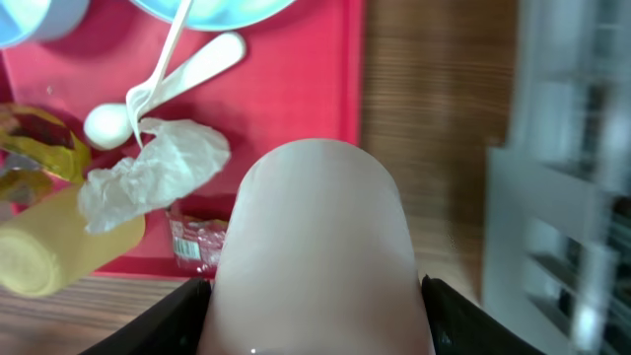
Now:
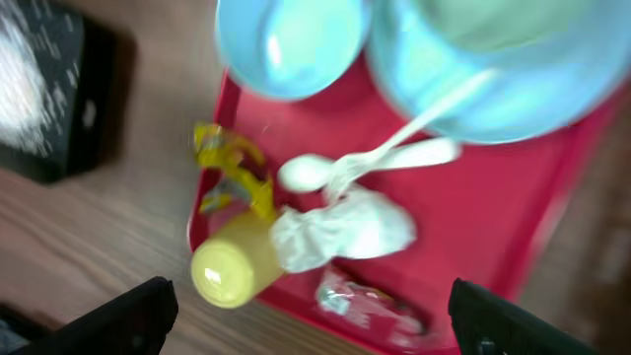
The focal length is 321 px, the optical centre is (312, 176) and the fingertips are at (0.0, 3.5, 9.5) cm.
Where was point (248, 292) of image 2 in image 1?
[53, 270]
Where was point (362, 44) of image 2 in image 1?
out of view
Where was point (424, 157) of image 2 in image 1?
[212, 63]
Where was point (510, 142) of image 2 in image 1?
[282, 9]
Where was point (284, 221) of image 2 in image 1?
[89, 182]
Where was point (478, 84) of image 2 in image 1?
out of view
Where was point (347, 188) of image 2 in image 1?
[142, 126]
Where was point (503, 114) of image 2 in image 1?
out of view
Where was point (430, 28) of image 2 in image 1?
out of view
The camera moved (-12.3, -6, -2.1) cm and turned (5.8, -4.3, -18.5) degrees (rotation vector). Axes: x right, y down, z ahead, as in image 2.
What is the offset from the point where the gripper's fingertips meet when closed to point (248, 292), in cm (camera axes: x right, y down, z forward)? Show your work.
In image 1: (53, 270)
Lens distortion: small
With the camera's turn undone = (53, 270) rotated by (-5.8, 4.3, 18.5) degrees = (65, 218)
Parallax in x = 65 - 248 = -183 px
Pixels from centre = 65 - 312 = -247 px
Depth = (focal length * move right - pixels from centre * move ahead) / parallax = (321 * (-12.3) - (-247) * (-2.1)) / (-183) = (-3948.3 - 518.7) / (-183) = -4467 / (-183) = 24.4 cm
Right of the camera = (x - centre x) * depth / focal length = (248 - 312) * 24.4 / 321 = -4.9 cm
Down from the camera = (y - centre y) * depth / focal length = (292 - 176) * 24.4 / 321 = 8.8 cm
From the fingertips = (right, down, depth) - fingertips = (-4.9, 8.8, 24.4) - (0.0, 3.5, 9.5) = (-4.9, 5.3, 14.9) cm
Between the fingers? no
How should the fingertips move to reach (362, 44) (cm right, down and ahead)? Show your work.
In image 1: out of view, so can't triangulate
Depth ~ 24.8 cm
Right of the camera = (x - centre x) * depth / focal length = (362 - 312) * 24.8 / 321 = 3.9 cm
Down from the camera = (y - centre y) * depth / focal length = (44 - 176) * 24.8 / 321 = -10.2 cm
From the fingertips = (right, down, depth) - fingertips = (3.9, -10.2, 24.8) - (0.0, 3.5, 9.5) = (3.9, -13.7, 15.3) cm
Between the fingers? no
